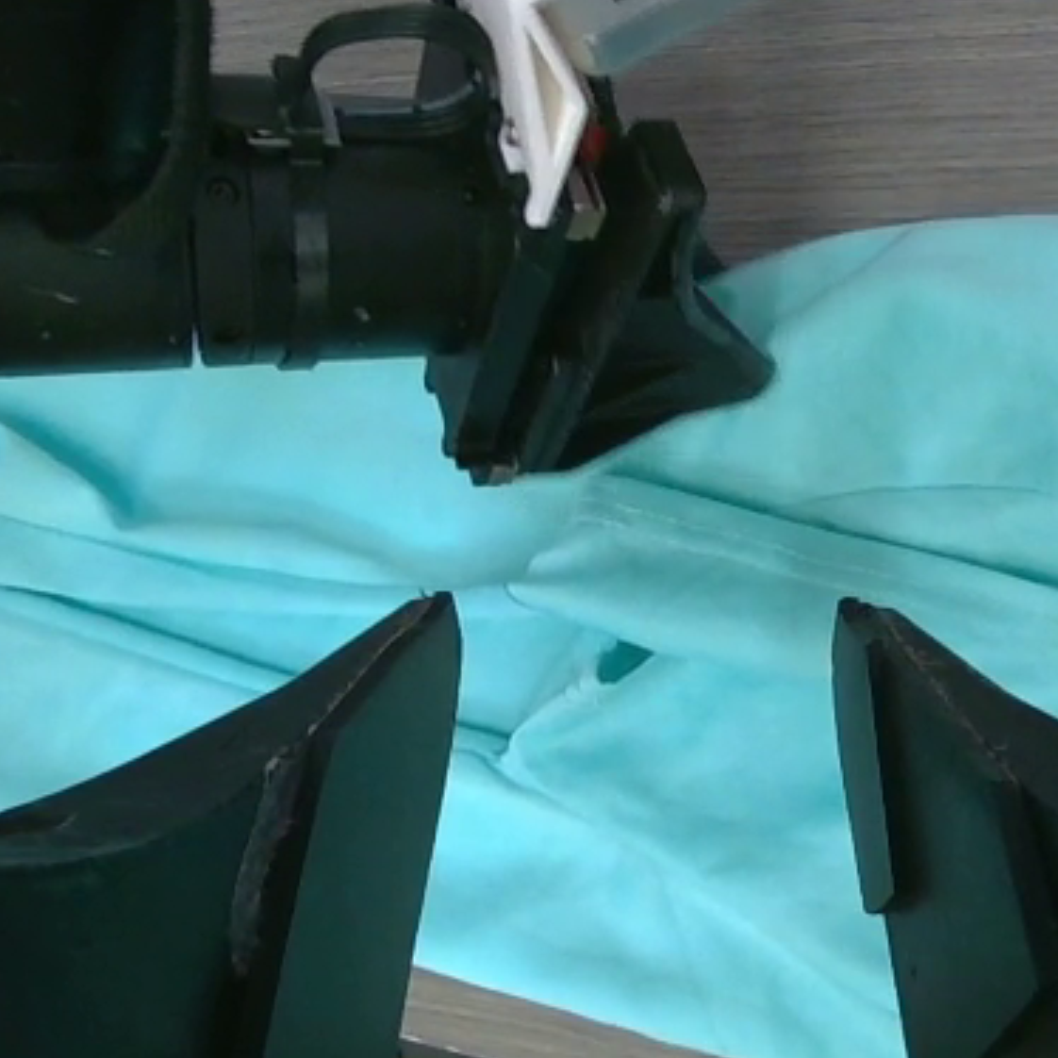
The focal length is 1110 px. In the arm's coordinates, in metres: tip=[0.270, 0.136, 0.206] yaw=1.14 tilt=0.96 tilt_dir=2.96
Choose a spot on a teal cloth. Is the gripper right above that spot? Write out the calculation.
Teal cloth: pixel (966, 456)
Spot straight below the gripper: (869, 586)
Error right in the image ≈ 0.030 m
Error up in the image ≈ 0.036 m
Image right, in the arm's axes = (cos(yaw), sin(yaw)) = (cos(1.14), sin(1.14)) = (0.418, 0.909)
Image up, in the arm's axes = (-sin(yaw), cos(yaw)) = (-0.909, 0.418)
Move = error right · image right + error up · image up = 0.030 · (0.418, 0.909) + 0.036 · (-0.909, 0.418) = (-0.020, 0.042) m
Goal = tip + move = (0.270, 0.136) + (-0.020, 0.042) = (0.250, 0.178) m
Distance to move = √((-0.020)² + 0.042²) = 0.047 m
Lined up (within 0.02 m)? 0.047 ≥ 0.02, so no
